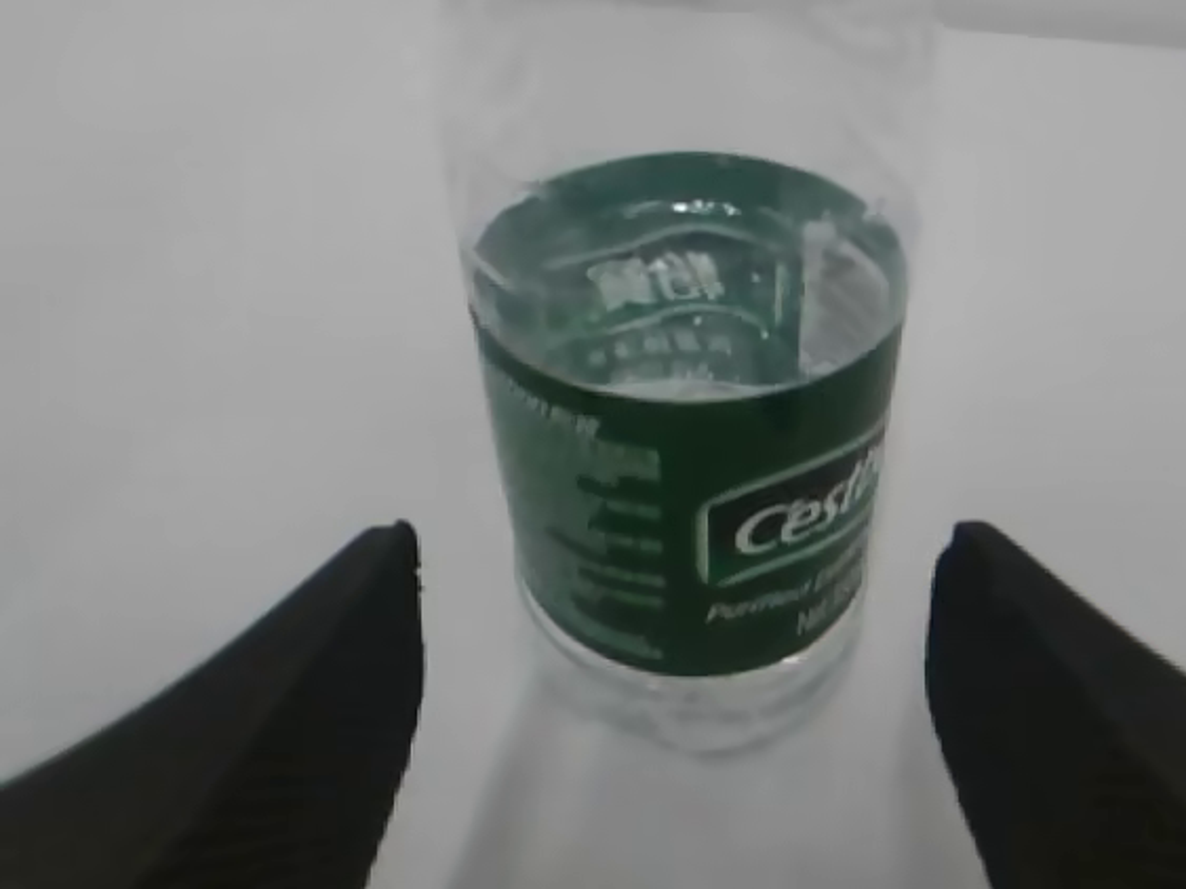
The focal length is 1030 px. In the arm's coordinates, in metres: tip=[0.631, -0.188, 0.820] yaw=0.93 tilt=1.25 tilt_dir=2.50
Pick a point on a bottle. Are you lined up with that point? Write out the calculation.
Bottle: pixel (681, 57)
Going straight down, the gripper lands at: (672, 811)
Error right in the picture ~ 0.010 m
Error up in the picture ~ 0.288 m
Picture right, in the arm's axes = (cos(yaw), sin(yaw)) = (cos(0.93), sin(0.93)) = (0.598, 0.802)
Picture up, in the arm's axes = (-sin(yaw), cos(yaw)) = (-0.802, 0.598)
Move = error right * picture right + error up * picture up = 0.010 * (0.598, 0.802) + 0.288 * (-0.802, 0.598) = (-0.225, 0.180) m
New position = tip + move = (0.631, -0.188) + (-0.225, 0.180) = (0.406, -0.008) m
Length of the move = sqrt((-0.225)**2 + 0.180**2) = 0.288 m
Lined up (within 0.02 m)? 0.288 >= 0.02, so no
